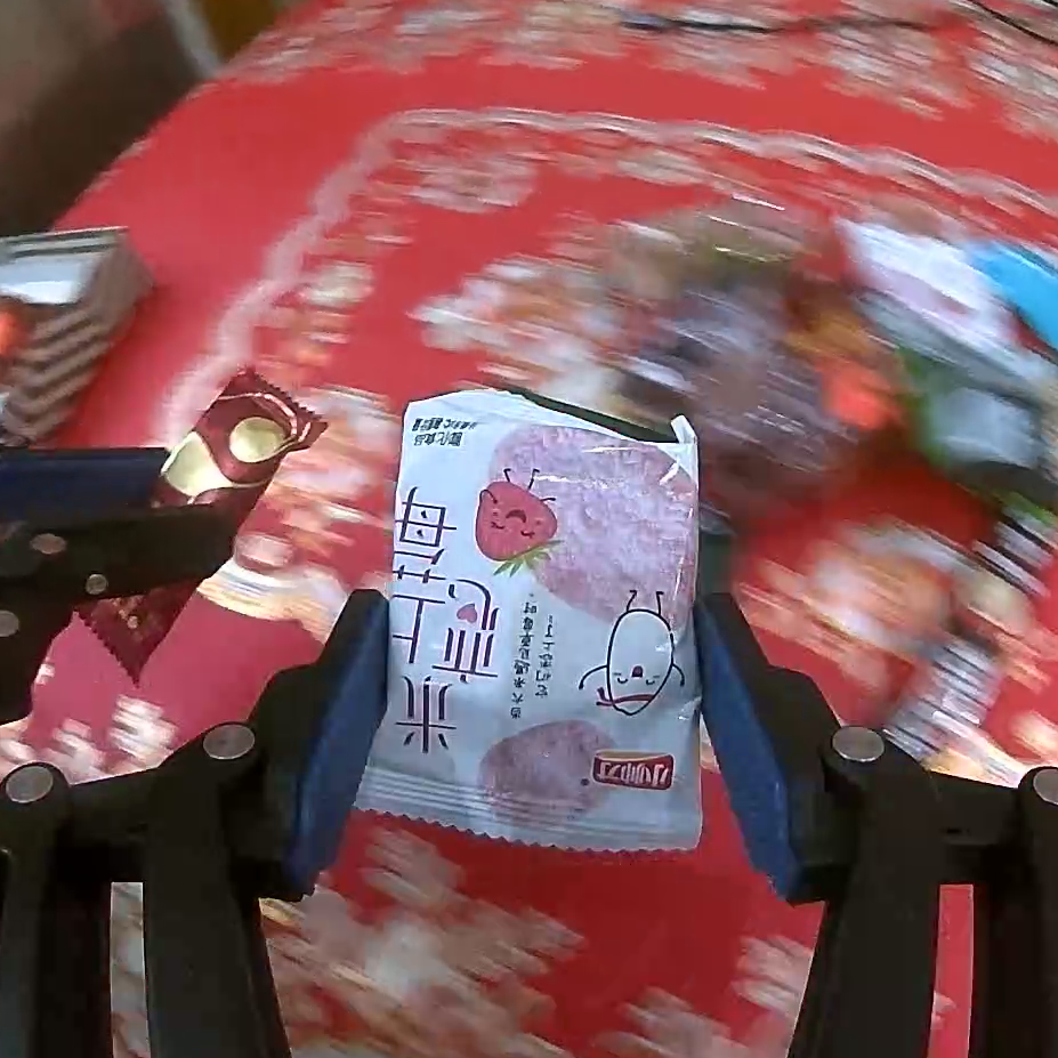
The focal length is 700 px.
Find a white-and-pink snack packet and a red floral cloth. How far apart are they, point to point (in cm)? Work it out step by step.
White-and-pink snack packet: pixel (544, 677), depth ≈ 10.9 cm
Red floral cloth: pixel (379, 213), depth ≈ 31.2 cm
Offset across the image ≈ 16.4 cm
Depth offset = 31.2 - 10.9 = 20.3 cm
Straight-line distance = √(offset across the image² + depth offset²) = √(16.4² + 20.3²) = 26.1 cm
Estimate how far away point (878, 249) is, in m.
0.228
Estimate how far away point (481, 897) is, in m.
0.156
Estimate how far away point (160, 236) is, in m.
0.343
